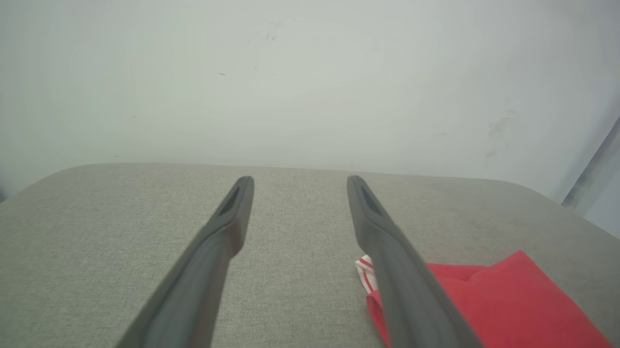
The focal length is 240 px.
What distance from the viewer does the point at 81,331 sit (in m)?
0.181

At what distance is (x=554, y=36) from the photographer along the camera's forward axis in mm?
646

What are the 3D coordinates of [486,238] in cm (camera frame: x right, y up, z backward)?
(27.1, -11.3, -35.6)

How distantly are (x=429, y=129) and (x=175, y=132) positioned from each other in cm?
72.0

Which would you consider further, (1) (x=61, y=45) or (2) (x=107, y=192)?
(1) (x=61, y=45)

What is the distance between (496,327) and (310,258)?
18.4 centimetres

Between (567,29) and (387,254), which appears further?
(567,29)

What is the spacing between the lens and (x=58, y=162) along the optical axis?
0.592 m

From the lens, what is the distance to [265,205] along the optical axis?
1.190 feet

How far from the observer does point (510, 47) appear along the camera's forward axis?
64.3 centimetres

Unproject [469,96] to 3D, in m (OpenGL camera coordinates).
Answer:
(0.470, 0.202, -0.689)

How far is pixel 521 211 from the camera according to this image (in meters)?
0.451

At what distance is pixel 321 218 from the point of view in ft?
1.137

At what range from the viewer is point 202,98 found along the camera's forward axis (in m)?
0.581

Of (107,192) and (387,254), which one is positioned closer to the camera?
(387,254)

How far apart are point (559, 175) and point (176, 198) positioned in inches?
51.79

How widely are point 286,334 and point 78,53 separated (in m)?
0.699
